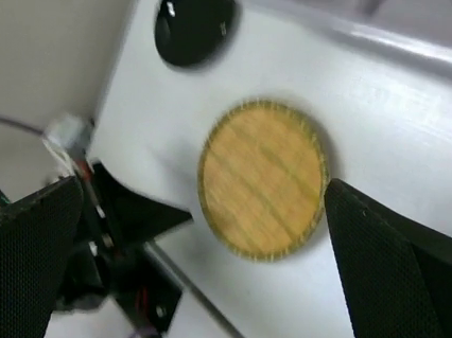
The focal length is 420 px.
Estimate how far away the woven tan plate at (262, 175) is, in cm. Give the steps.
Physical size: about 17.6 cm
Edge pixels: (263, 101), (263, 260)
Apparent size = 260 - 101 = 159 px
Depth = focal length * physical size / apparent size = 420 * 17.6 / 159 = 46.5 cm
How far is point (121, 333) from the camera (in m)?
0.63
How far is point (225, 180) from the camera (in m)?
0.50
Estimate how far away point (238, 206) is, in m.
0.49
